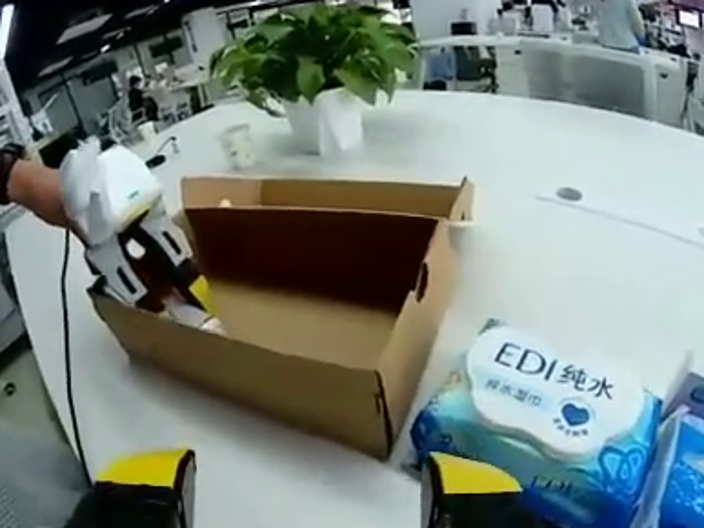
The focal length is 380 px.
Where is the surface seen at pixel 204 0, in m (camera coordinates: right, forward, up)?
(-2.165, 4.697, 4.208)

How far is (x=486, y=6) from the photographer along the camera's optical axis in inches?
163.34

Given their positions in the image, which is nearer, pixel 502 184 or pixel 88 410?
pixel 88 410

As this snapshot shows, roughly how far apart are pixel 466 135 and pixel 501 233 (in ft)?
1.210

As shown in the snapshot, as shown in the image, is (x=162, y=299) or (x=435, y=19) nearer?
(x=162, y=299)

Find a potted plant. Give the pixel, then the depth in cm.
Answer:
(317, 75), 55.4 cm

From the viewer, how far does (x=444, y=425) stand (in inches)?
7.44

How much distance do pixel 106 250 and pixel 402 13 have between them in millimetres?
6083

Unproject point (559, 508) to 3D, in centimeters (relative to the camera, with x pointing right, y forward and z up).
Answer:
(11.4, 15.1, -12.5)

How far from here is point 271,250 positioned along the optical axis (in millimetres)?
383

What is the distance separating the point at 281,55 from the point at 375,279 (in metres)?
0.476

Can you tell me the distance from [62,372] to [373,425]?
1.176 feet

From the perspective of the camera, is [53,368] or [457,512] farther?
[53,368]

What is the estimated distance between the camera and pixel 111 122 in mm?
4457

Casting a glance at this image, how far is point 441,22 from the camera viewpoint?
4475 millimetres

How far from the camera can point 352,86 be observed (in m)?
0.597

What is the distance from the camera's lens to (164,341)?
0.898ft

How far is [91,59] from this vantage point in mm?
4189
